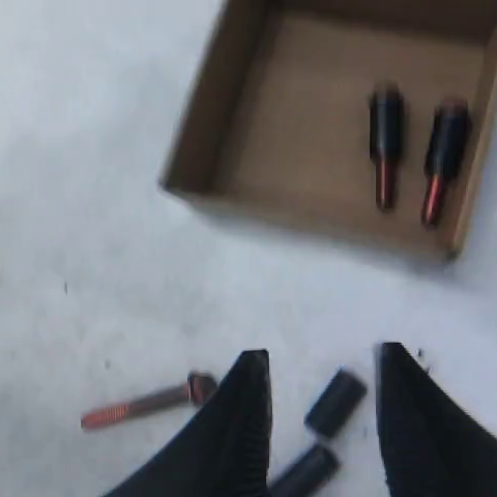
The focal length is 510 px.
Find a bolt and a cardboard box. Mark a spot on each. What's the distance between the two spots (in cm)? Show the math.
Bolt: pixel (195, 392), depth ≈ 26.7 cm
Cardboard box: pixel (273, 137), depth ≈ 28.9 cm
Gap in the image plane ≈ 14.3 cm
Depth gap = 28.9 - 26.7 = 2.2 cm
Distance = √(gap in the image plane² + depth gap²) = √(14.3² + 2.2²) = 14.5 cm
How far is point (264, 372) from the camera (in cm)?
10.4
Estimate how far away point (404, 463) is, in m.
0.09
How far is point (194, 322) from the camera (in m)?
0.28
